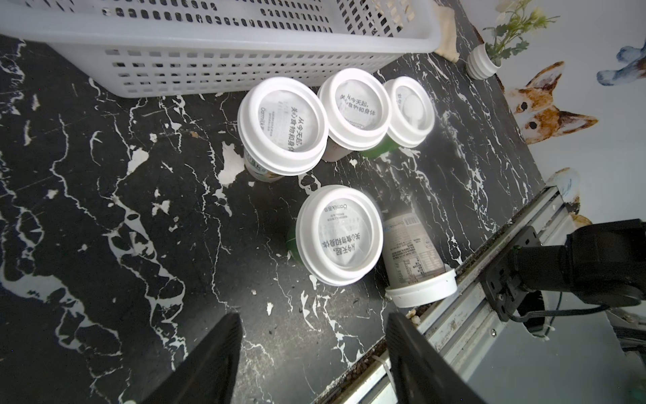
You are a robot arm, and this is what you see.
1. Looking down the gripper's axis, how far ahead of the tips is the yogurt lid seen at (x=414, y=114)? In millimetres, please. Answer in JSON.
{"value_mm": 196}
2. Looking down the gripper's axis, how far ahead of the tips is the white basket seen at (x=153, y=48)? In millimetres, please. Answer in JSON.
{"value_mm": 75}
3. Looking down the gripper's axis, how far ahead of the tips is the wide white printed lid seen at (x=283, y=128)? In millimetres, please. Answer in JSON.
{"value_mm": 117}
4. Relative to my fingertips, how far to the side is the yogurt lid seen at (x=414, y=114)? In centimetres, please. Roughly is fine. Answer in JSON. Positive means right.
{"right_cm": 11}
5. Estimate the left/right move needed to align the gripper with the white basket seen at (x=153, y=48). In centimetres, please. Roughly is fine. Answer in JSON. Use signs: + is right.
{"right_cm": -8}
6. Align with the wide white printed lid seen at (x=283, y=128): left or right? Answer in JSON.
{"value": "left"}
